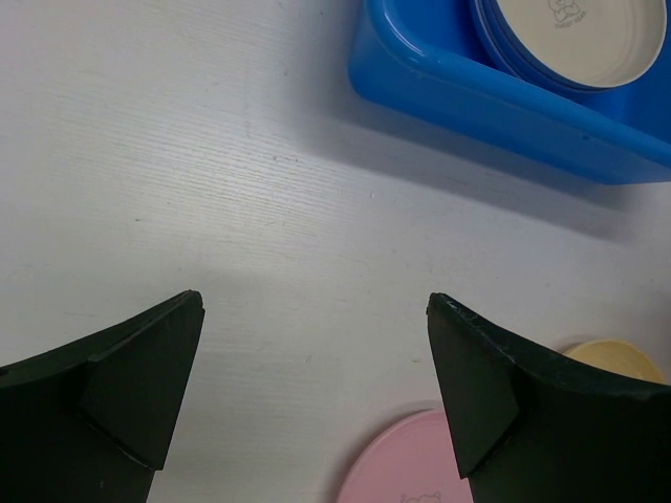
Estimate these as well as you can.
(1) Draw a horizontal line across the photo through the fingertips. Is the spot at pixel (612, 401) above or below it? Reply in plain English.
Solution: In the photo, the spot at pixel (612, 401) is below the fingertips.
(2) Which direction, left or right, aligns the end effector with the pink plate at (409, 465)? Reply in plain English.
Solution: With the gripper as reference, the pink plate at (409, 465) sits to the right.
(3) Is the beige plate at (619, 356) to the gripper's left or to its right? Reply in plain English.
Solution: The beige plate at (619, 356) lies to the gripper's right.
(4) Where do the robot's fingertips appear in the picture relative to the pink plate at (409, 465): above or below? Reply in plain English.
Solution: In the picture, the robot's fingertips are above the pink plate at (409, 465).
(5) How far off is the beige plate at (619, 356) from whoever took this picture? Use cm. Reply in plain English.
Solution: The camera is separated from the beige plate at (619, 356) by 43.7 centimetres.
